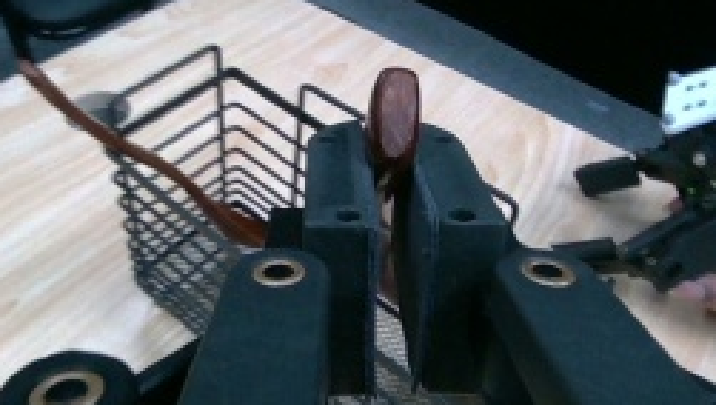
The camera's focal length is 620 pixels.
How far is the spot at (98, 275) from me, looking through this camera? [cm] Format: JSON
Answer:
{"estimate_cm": 36.7}
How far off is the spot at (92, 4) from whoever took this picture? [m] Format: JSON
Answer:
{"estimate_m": 0.872}
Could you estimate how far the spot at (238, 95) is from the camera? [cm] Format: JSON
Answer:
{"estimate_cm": 50.1}
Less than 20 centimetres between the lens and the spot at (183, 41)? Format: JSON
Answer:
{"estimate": false}
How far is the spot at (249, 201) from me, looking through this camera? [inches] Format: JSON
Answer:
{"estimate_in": 16.3}
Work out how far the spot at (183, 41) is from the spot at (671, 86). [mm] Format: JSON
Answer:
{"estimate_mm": 390}
